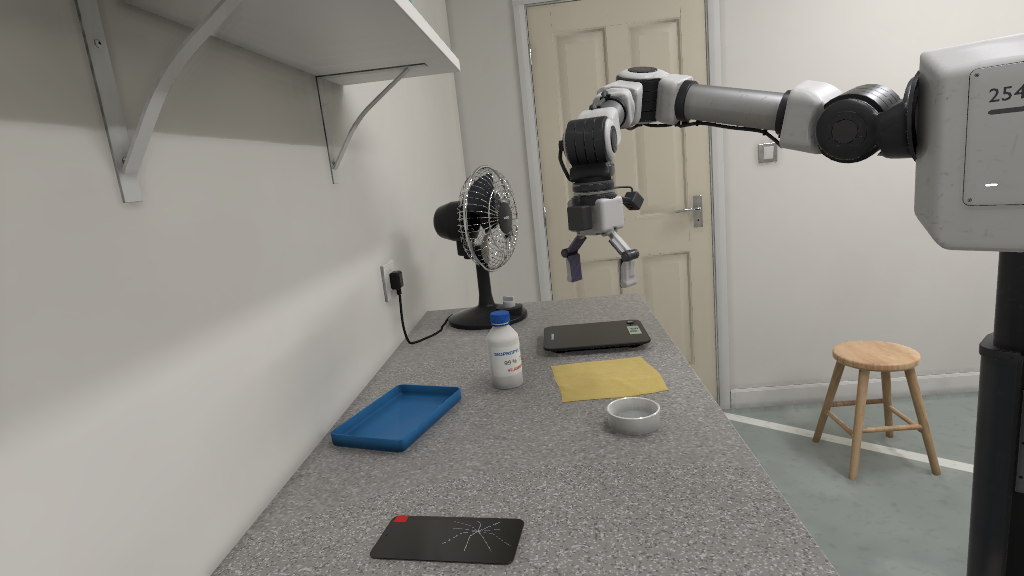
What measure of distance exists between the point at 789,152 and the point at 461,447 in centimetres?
240.5

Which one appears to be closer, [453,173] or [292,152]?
[292,152]

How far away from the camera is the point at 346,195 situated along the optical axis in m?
1.111

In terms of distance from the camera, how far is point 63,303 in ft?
1.496

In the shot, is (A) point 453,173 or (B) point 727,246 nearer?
(A) point 453,173

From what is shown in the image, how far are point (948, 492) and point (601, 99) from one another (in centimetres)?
207.5

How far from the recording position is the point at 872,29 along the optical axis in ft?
8.206

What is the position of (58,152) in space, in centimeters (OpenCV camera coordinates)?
(-36.7, -11.0, 46.4)

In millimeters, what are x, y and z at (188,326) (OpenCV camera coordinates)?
(-342, 41, 606)

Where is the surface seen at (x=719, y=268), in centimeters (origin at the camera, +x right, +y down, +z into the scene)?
(99.4, -9.3, 274.6)

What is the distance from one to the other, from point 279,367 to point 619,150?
2188 millimetres

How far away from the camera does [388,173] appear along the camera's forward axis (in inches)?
55.78

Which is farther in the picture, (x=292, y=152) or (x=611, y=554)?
(x=292, y=152)

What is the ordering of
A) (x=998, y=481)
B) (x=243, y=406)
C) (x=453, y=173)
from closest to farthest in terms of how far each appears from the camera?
(x=243, y=406), (x=998, y=481), (x=453, y=173)

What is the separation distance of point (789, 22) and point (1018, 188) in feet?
7.101

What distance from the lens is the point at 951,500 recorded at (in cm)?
201.2

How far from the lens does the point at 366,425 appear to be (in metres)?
0.929

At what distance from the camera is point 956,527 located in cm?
187.6

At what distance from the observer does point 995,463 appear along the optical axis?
954mm

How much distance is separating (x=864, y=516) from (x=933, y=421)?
35.64 inches

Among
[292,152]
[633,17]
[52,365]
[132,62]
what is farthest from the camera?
[633,17]

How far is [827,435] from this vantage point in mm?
2535

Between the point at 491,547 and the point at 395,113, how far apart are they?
122.9 cm
